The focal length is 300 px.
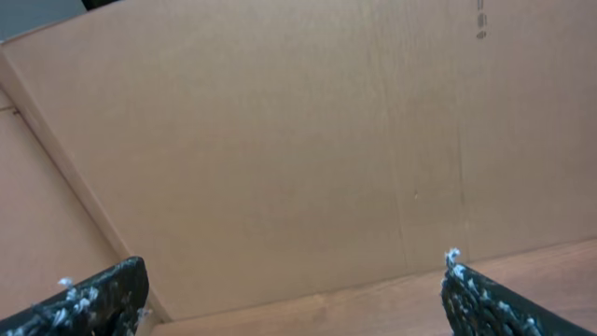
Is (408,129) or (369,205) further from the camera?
(369,205)

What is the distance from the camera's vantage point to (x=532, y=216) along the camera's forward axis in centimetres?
67.7

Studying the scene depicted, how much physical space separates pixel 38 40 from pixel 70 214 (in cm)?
37.8

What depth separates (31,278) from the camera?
602 millimetres

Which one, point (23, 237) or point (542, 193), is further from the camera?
point (542, 193)

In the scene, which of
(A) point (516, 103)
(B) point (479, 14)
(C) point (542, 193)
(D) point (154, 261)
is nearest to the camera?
(B) point (479, 14)

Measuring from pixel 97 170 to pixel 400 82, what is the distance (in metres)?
0.67

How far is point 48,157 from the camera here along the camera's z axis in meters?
0.67

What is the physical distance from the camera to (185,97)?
23.32 inches

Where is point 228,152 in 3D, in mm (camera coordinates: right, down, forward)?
(-151, -34, 639)

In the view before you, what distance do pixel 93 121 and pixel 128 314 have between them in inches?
26.39

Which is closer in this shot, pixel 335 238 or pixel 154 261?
pixel 335 238

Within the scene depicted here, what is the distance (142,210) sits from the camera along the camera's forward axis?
2.332 feet

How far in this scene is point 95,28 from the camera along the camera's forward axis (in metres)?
0.54

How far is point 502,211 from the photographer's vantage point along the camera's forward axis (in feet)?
2.21

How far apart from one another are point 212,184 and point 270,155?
0.15 metres

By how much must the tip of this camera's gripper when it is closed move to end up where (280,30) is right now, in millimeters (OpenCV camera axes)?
(-33, -278, 439)

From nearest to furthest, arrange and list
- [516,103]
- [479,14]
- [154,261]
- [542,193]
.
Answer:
[479,14]
[516,103]
[542,193]
[154,261]

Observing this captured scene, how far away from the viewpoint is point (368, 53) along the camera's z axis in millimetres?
546

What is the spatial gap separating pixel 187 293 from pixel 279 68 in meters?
0.64

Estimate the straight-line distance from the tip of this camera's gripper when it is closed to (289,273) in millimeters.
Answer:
719

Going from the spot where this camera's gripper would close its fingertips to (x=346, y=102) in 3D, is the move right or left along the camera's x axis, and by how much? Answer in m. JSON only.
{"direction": "right", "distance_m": 0.091}

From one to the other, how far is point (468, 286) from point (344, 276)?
2.403ft

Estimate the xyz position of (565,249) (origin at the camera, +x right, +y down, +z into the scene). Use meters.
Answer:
(0.610, 0.186, 0.688)

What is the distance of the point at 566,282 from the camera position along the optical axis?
2.040 feet

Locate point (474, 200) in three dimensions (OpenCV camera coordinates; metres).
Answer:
(0.386, 0.070, 0.666)

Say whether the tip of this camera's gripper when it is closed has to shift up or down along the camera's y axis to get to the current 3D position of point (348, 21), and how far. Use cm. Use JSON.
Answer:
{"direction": "up", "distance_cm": 28.9}
